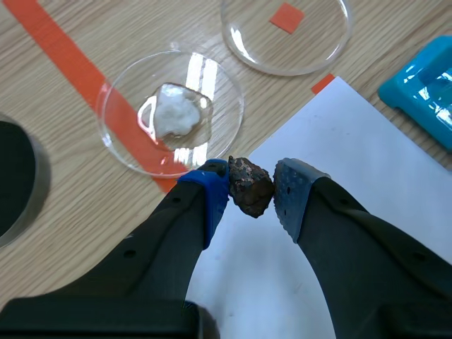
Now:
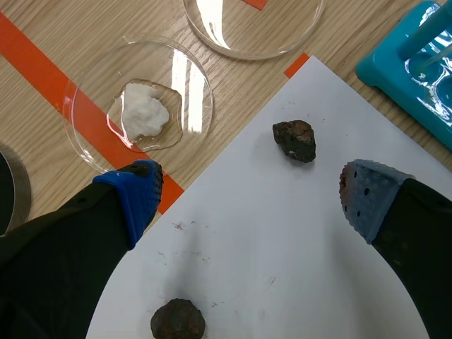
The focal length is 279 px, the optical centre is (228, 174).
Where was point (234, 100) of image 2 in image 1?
[262, 110]
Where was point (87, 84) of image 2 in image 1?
[122, 84]
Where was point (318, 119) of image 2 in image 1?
[342, 133]
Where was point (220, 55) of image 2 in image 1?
[251, 69]
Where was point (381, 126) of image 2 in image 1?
[403, 144]
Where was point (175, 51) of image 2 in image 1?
[209, 62]
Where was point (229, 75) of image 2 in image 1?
[259, 87]
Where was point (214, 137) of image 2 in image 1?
[241, 142]
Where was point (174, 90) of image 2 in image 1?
[205, 95]
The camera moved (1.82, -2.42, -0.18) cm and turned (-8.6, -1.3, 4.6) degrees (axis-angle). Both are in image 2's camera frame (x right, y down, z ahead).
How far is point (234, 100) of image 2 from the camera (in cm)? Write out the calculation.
In image 1: (262, 110)
Lens distortion: small
With the camera's turn undone = (262, 110) rotated by (8.6, 1.3, -4.6) degrees = (263, 61)
Shift in y = 61 − 100 = -39 px
Pixels from centre = 61 − 174 = -113 px
Depth = (focal length × move down − pixels from centre × move ahead) / shift = (279 × (-2.42) − (-113) × (-0.18)) / (-39) = (-675.18 − 20.34) / (-39) = -695.52 / (-39) = 17.8 cm
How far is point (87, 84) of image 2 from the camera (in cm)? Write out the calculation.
In image 1: (122, 84)
Lens distortion: small
With the camera's turn undone = (122, 84) rotated by (8.6, 1.3, -4.6) degrees = (114, 45)
Shift in y = 45 − 84 = -39 px
Pixels from centre = 45 − 174 = -129 px
Depth = (focal length × move down − pixels from centre × move ahead) / shift = (279 × (-2.42) − (-129) × (-0.18)) / (-39) = (-675.18 − 23.22) / (-39) = -698.4 / (-39) = 17.9 cm
